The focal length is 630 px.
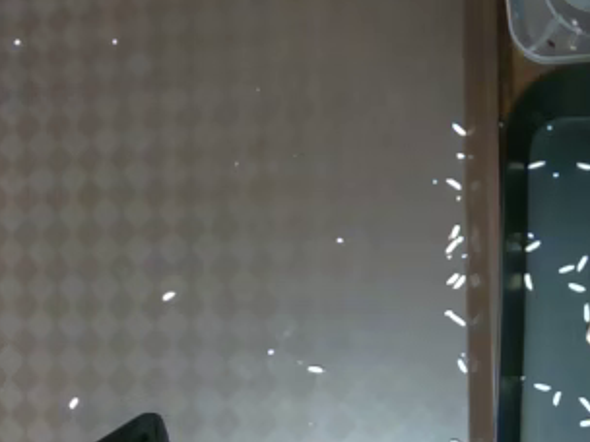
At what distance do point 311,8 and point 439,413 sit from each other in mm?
186

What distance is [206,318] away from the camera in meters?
0.294

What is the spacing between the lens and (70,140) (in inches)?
12.79

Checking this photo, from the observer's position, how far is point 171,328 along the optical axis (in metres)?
0.300

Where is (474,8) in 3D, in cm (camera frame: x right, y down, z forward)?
(7.6, -9.0, 26.1)

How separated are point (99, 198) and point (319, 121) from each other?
113mm

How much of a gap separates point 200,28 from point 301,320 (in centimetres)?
14.4

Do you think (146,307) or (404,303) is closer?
(404,303)

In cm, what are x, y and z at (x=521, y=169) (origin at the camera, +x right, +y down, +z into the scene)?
(9.4, -2.1, 25.0)

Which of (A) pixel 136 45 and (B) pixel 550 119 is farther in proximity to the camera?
(A) pixel 136 45

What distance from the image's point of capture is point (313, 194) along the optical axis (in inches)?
11.06

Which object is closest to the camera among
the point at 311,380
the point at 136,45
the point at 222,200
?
the point at 311,380

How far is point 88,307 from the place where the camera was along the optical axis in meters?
0.316

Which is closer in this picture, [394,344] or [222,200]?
[394,344]

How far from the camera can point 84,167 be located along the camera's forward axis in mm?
321

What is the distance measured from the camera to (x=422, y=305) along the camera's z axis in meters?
0.261

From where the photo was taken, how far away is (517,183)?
25.0 cm

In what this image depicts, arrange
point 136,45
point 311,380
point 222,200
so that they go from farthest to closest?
point 136,45 > point 222,200 > point 311,380

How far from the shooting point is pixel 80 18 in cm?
32.7

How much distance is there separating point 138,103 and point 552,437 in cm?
23.8

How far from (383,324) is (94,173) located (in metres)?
0.157

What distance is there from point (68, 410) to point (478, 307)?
7.89 inches

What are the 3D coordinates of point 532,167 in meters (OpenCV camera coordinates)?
(0.099, -0.022, 0.250)
